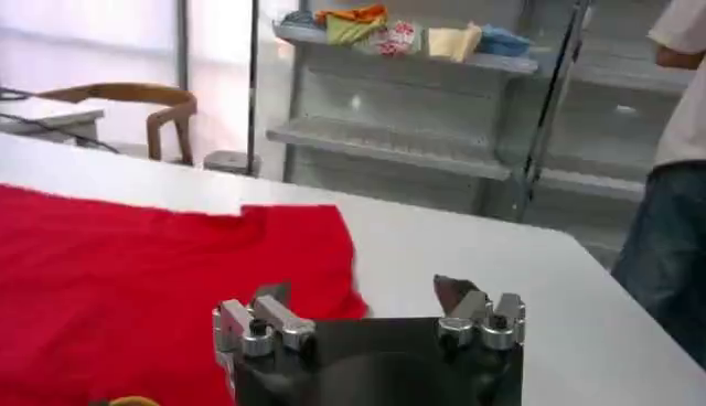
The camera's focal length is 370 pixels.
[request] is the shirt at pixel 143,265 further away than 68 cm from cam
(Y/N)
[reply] N
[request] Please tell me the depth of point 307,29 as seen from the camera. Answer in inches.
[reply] 48.6 in
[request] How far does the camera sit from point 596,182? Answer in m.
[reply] 1.218 m
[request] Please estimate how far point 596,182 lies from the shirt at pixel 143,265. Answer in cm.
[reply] 133.3 cm
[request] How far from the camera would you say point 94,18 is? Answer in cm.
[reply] 192.6 cm
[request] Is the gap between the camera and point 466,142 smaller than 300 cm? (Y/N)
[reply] Y
